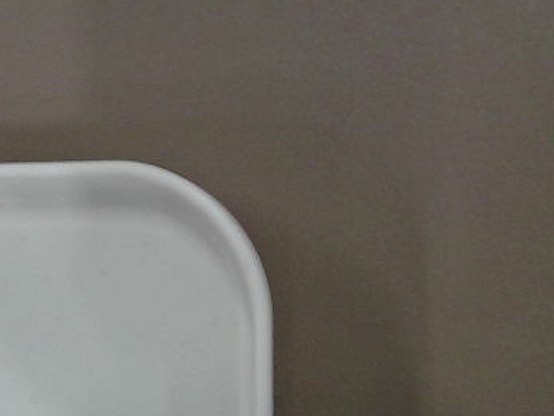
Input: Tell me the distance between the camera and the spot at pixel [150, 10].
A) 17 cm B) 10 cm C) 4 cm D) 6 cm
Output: A)
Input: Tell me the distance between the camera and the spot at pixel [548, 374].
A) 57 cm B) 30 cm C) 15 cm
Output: C)
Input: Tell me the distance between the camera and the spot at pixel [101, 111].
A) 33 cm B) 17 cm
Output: B)
